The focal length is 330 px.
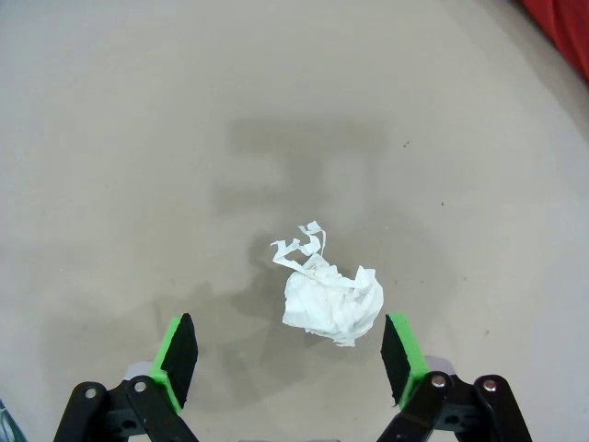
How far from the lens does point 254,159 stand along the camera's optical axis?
16.2 centimetres

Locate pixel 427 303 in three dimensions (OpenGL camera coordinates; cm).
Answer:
(7.4, -4.1, -17.4)

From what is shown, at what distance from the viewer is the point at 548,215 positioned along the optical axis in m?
0.169

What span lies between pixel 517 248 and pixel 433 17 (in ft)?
0.479

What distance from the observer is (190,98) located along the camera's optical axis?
0.157 metres

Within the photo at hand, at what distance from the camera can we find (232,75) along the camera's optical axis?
156 millimetres

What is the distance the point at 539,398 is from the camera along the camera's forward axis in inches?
7.39

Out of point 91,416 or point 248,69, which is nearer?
point 91,416

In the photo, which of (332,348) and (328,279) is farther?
(332,348)

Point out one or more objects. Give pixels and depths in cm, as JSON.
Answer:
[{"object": "crumpled white paper wad", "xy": [331, 299], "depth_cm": 14.3}, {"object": "bare counter", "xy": [138, 138], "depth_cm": 15.9}]

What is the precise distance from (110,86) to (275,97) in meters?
0.094

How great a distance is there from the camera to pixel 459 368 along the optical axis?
180mm

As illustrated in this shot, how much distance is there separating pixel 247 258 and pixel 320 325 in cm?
5.3

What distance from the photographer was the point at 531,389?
0.186 m

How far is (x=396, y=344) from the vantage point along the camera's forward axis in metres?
0.115

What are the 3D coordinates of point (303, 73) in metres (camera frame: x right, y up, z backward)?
(0.004, 0.079, -0.157)

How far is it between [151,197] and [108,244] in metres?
0.038

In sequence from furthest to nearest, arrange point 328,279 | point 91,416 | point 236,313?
point 236,313, point 328,279, point 91,416
